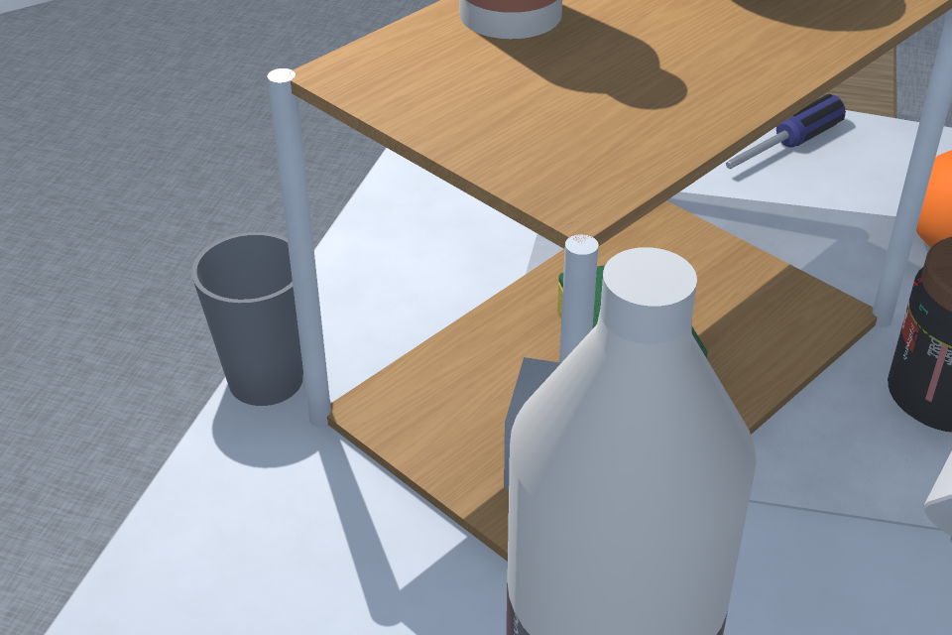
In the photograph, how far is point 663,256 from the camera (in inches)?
16.98

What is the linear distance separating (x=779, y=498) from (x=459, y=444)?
0.188m

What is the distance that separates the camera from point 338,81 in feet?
2.129

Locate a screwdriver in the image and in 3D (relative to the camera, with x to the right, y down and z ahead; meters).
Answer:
(799, 127), at (0.251, -0.147, 1.022)

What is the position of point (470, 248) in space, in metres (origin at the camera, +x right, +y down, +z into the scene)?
(-0.004, -0.049, 0.943)

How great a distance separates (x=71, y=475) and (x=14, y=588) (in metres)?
0.217

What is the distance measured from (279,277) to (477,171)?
10.27 inches

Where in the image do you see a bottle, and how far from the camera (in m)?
(629, 472), 0.437 m

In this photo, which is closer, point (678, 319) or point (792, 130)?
point (678, 319)

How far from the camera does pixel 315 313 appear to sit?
748 millimetres

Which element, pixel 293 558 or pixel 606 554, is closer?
pixel 606 554

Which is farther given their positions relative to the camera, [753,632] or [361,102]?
[753,632]

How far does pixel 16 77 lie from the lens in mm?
2935

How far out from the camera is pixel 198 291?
768 mm

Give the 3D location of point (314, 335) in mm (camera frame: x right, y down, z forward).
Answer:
(-92, 11, 758)

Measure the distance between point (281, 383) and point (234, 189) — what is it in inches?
72.98

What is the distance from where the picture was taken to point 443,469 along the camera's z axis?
0.768 meters

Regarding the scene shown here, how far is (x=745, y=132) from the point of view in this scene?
0.613 metres

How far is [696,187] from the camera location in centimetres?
99.9
